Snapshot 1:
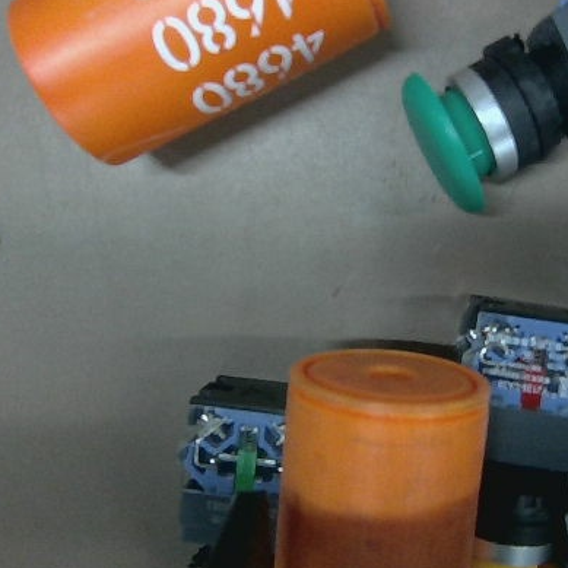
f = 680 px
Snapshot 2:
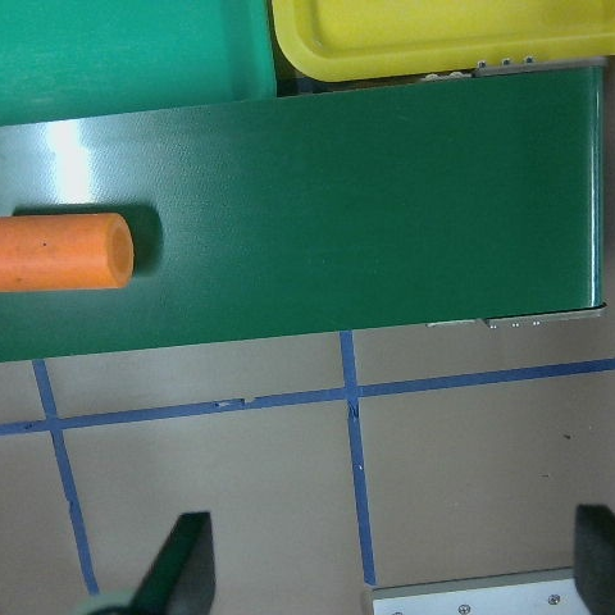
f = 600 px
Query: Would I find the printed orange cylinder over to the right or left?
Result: left
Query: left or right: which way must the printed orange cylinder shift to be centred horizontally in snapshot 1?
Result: left
